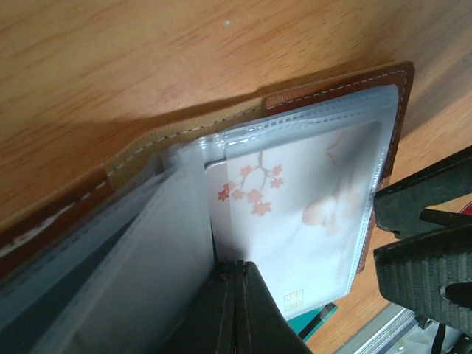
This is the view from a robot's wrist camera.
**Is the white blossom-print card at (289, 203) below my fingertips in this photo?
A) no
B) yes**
A

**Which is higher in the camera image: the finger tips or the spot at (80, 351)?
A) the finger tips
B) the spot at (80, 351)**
A

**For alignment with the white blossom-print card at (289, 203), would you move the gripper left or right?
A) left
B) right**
B

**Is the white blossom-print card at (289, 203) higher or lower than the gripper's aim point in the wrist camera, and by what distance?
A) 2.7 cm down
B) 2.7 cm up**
B

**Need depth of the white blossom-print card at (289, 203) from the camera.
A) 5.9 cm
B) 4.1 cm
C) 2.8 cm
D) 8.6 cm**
D

